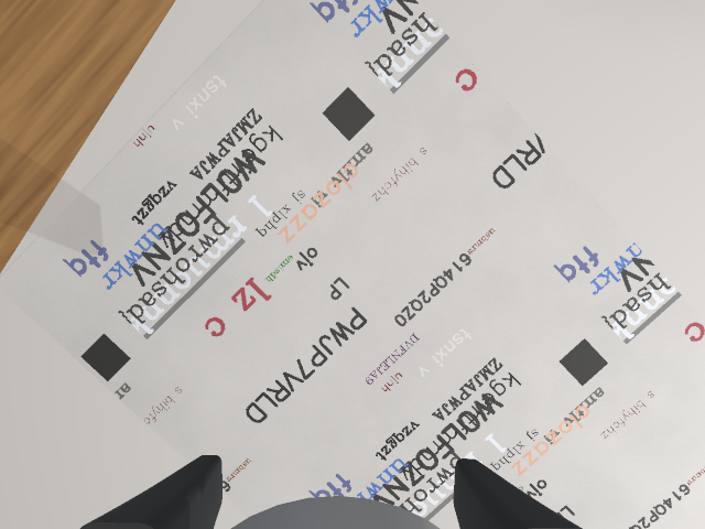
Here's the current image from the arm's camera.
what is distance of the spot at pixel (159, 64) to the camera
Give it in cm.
It's roughly 22.3 centimeters from the lens.
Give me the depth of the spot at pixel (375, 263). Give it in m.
That's 0.235 meters.
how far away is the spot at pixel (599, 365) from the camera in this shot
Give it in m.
Looks like 0.242 meters.
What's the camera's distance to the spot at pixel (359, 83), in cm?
About 22.4 centimeters from the camera.
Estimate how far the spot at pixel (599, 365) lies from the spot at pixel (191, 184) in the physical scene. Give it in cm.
Approximately 19.5 centimeters.
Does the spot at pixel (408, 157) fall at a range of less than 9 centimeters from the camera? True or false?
False.
